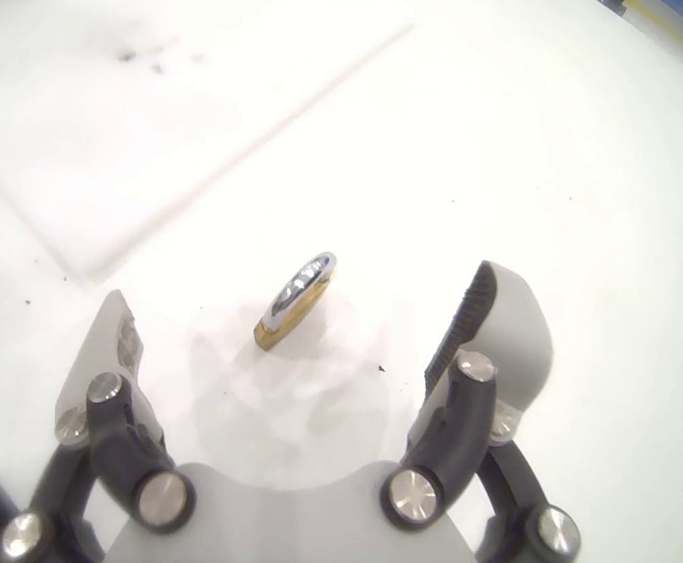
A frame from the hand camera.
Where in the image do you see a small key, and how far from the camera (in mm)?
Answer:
small key not found
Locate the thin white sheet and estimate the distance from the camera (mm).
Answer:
(140, 133), 182 mm
